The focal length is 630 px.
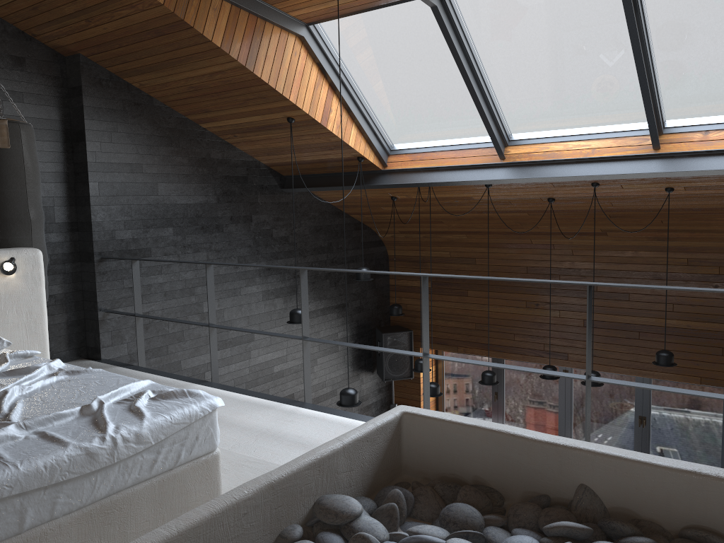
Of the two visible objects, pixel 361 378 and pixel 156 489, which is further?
pixel 361 378

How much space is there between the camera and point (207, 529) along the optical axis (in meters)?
1.52

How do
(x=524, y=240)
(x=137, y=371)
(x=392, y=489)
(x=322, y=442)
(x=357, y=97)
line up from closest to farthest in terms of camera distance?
(x=392, y=489) < (x=322, y=442) < (x=137, y=371) < (x=357, y=97) < (x=524, y=240)

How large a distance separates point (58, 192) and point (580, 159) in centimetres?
447

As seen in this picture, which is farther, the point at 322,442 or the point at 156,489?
the point at 322,442

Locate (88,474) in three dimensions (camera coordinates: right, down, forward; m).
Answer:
(-0.83, 0.61, 1.89)

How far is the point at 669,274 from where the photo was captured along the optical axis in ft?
23.1

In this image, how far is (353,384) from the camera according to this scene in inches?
340

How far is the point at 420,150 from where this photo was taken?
6.33 meters

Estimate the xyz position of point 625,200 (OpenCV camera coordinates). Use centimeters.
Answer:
(254, -67, 606)

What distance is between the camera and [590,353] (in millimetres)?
3137

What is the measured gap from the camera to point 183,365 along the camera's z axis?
6.26m

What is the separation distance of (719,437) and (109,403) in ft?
24.1

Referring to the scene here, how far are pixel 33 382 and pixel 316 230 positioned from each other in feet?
17.8

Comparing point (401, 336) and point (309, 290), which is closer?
point (309, 290)

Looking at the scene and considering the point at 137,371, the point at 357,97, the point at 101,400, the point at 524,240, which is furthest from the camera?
the point at 524,240

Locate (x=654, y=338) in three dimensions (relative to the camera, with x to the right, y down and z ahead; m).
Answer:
(3.36, 0.78, 7.20)

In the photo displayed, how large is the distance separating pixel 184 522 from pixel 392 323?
7863mm

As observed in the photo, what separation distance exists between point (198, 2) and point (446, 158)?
2.71 meters

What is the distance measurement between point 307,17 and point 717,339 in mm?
5428

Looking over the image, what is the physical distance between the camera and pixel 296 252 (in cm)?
756

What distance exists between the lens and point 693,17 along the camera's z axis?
4229 mm

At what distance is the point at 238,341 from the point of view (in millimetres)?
6848
